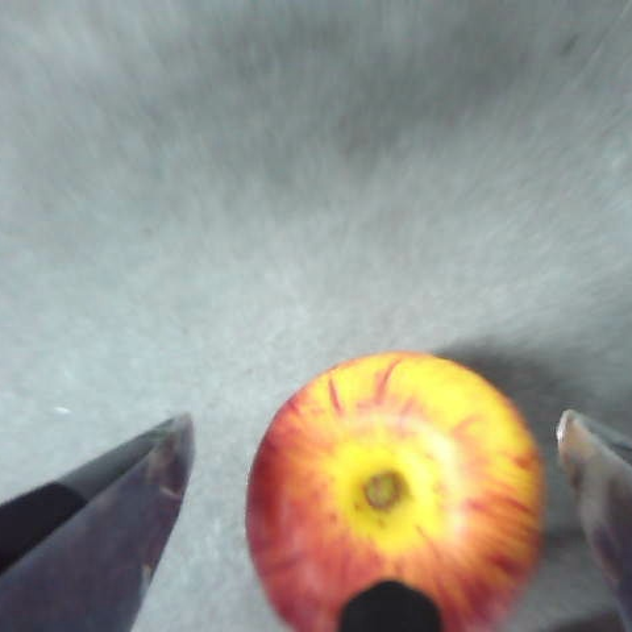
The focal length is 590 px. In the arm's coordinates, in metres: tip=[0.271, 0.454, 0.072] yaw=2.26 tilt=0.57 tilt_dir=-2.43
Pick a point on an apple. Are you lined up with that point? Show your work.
Apple: at (394, 486)
Spot straight below the gripper: (379, 429)
Offset right in the image ≈ 0.003 m
Offset up in the image ≈ -0.012 m
Image right, in the arm's axes = (cos(yaw), sin(yaw)) = (cos(2.26), sin(2.26)) = (-0.636, 0.772)
Image up, in the arm's axes = (-sin(yaw), cos(yaw)) = (-0.772, -0.636)
Move = offset right * image right + offset up * image up = 0.003 * (-0.636, 0.772) + (-0.012) * (-0.772, -0.636) = (0.007, 0.010) m
New position = tip + move = (0.271, 0.454) + (0.007, 0.010) = (0.278, 0.464) m
Length of the move = sqrt(0.007^2 + 0.010^2) = 0.012 m
Lined up (within 0.02 m)? 0.012 < 0.02, so yes
